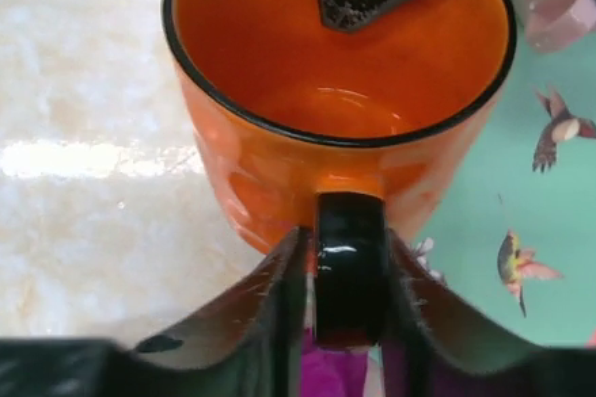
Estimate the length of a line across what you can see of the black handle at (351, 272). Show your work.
Physical size ~ 3.8 cm
Edge pixels: (351, 193), (351, 347)
Size in the image = 347 - 193 = 154 px
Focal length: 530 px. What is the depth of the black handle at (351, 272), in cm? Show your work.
Distance = focal length * physical size / size in the image = 530 * 3.8 / 154 = 13.1 cm
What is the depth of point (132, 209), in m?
0.31
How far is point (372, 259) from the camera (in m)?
0.12
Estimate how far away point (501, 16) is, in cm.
13.9
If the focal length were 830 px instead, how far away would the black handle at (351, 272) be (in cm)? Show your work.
Distance = focal length * physical size / size in the image = 830 * 3.8 / 154 = 20.5 cm
